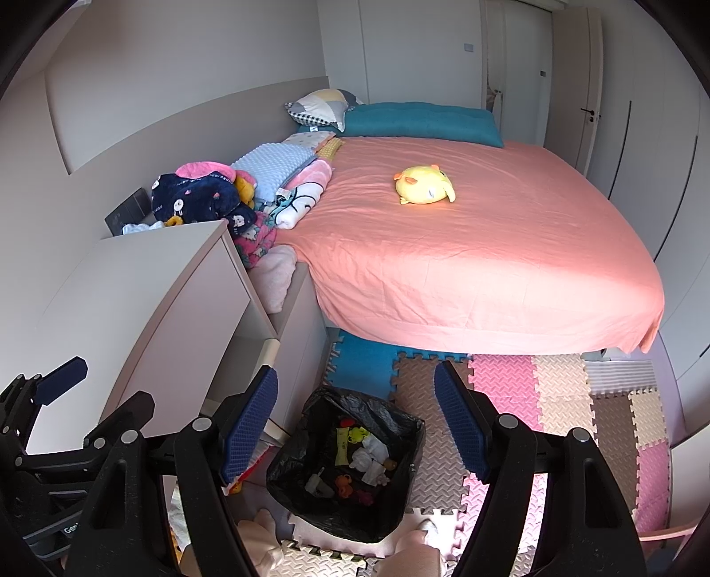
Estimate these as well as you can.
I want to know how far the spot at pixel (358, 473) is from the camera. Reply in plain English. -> It's roughly 72.5 cm from the lens.
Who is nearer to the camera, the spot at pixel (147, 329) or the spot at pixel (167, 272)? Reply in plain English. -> The spot at pixel (147, 329).
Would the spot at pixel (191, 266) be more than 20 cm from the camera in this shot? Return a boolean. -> True
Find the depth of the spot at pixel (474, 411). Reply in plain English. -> Around 8.4 cm.
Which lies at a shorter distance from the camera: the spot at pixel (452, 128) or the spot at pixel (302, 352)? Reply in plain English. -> The closer one is the spot at pixel (302, 352).
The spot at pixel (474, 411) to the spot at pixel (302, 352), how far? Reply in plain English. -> About 75.0 cm, straight-line.
